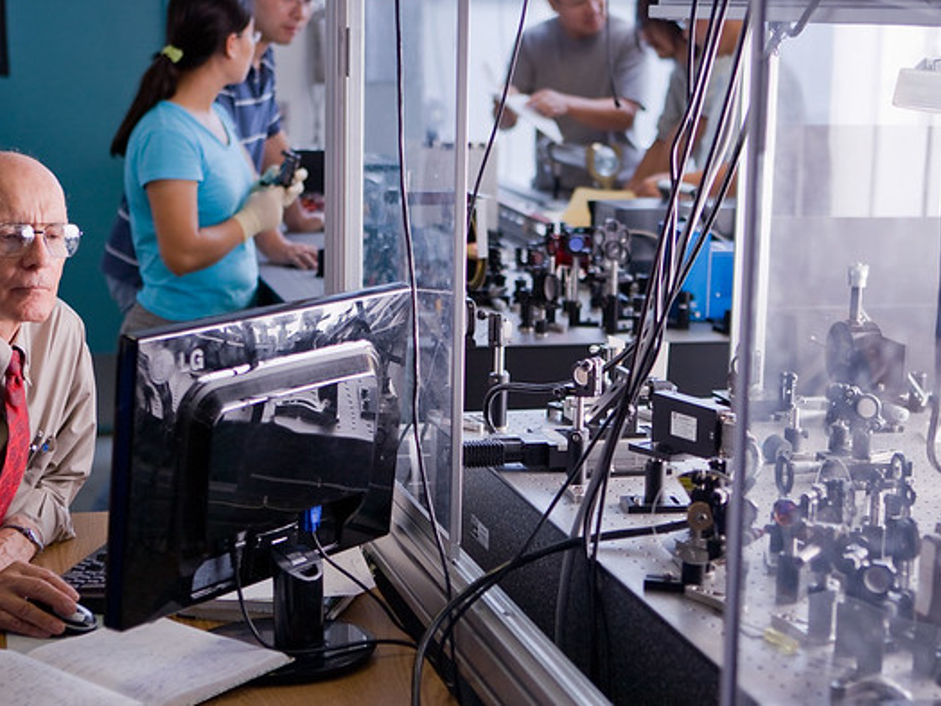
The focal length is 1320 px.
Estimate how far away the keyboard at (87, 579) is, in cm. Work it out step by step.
Edges: (99, 547), (99, 614)
Real span ≈ 8.6 cm
Apparent span = 614 - 547 = 67 px
Depth = focal length × real span / apparent span = 1320 × 8.6 / 67 = 169.4 cm
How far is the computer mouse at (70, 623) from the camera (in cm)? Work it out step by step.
Edges: (32, 601), (97, 628)
Real span ≈ 8.5 cm
Apparent span = √((97 - 32)² + (628 - 601)²) = 70 px
Depth = focal length × real span / apparent span = 1320 × 8.5 / 70 = 160.3 cm
